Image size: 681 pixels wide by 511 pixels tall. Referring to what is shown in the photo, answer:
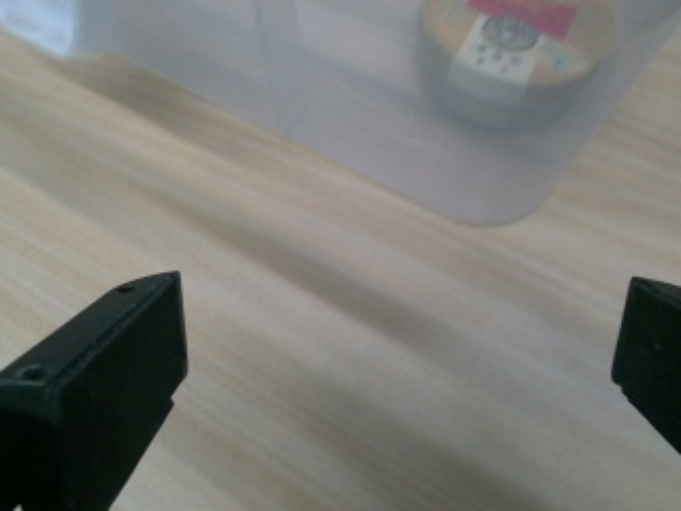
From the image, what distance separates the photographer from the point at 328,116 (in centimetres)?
17.6

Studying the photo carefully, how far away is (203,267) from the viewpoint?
15.0cm

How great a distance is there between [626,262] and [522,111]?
2.70 inches

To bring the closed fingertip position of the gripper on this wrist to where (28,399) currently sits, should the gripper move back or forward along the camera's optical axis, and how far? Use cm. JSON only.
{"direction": "back", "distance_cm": 5.7}

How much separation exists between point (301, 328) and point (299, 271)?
0.019m

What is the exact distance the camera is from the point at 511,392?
0.133 m

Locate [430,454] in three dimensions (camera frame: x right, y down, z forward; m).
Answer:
(0.025, 0.055, 0.126)

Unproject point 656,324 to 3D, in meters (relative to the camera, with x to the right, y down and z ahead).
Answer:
(0.055, 0.012, 0.079)

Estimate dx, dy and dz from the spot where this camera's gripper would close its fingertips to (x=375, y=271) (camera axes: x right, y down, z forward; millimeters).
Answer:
(0, -1, 37)

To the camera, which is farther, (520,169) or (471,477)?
(520,169)

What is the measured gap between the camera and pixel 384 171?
0.543 ft

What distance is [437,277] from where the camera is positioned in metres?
0.148

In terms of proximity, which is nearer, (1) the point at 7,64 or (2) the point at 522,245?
(2) the point at 522,245

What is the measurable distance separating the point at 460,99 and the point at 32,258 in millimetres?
161

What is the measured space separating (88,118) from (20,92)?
0.032 metres

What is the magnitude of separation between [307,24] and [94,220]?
11.7cm

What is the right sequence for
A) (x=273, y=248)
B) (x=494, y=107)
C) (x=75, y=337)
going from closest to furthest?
(x=75, y=337)
(x=273, y=248)
(x=494, y=107)

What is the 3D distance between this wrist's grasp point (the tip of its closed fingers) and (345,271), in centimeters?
3.8

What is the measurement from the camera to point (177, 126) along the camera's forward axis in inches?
6.84

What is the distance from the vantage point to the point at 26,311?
143 millimetres

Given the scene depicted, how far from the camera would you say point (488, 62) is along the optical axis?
188 millimetres

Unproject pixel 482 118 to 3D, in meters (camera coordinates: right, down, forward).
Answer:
(0.054, -0.053, 0.176)

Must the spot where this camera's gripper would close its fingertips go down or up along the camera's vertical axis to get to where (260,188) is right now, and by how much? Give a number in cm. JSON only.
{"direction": "up", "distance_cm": 3.0}

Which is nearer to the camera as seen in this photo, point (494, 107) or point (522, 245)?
point (522, 245)

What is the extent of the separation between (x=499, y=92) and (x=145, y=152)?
13.7 centimetres

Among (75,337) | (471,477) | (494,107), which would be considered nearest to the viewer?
(75,337)

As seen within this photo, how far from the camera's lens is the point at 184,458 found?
126mm
